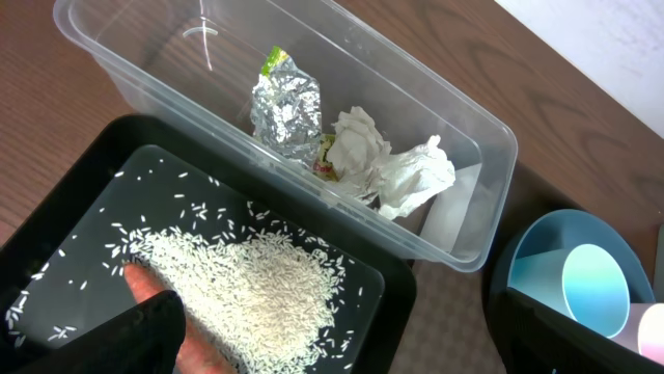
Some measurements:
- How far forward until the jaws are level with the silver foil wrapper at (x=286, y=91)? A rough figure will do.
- 9 inches
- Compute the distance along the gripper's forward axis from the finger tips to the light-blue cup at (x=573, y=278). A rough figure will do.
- 7 inches
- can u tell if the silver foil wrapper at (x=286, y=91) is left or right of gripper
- Left
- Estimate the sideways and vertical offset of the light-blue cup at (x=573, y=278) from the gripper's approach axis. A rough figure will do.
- Right by 9 inches, down by 6 inches
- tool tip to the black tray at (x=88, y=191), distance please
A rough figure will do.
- 9 inches
